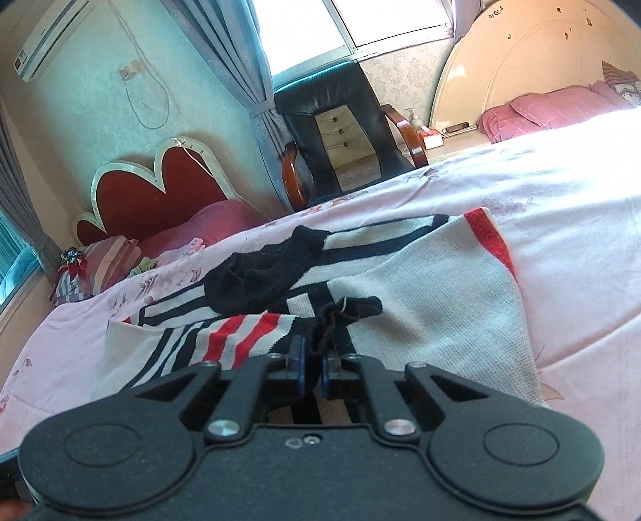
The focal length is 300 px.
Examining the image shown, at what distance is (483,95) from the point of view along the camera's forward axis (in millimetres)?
1158

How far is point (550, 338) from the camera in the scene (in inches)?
5.70

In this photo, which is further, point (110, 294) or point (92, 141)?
point (92, 141)

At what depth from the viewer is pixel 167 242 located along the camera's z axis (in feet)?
5.098

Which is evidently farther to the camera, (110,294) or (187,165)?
(187,165)

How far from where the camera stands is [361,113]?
1.225 metres

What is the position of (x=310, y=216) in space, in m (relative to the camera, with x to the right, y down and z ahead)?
(-0.007, -0.070, 0.355)

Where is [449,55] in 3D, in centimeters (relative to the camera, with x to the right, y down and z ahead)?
(65.5, -107.6, 107.5)

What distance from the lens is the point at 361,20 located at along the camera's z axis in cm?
106.3

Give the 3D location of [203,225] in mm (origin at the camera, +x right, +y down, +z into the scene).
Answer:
(-578, -252, 1456)

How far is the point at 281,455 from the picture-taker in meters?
0.051

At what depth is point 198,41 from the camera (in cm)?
100.1

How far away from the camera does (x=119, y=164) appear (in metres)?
1.497

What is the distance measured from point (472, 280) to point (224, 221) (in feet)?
4.706

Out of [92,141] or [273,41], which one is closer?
[273,41]

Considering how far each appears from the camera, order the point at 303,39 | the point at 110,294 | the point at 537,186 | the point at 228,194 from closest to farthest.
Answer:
1. the point at 537,186
2. the point at 110,294
3. the point at 303,39
4. the point at 228,194

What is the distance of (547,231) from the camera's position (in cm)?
19.8

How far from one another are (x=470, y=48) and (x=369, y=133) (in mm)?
732

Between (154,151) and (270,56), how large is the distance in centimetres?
87.0

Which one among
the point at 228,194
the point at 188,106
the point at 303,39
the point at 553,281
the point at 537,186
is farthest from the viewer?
the point at 228,194

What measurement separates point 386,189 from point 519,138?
21.7 centimetres

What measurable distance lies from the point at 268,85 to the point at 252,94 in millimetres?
87

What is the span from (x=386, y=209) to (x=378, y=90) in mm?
1298
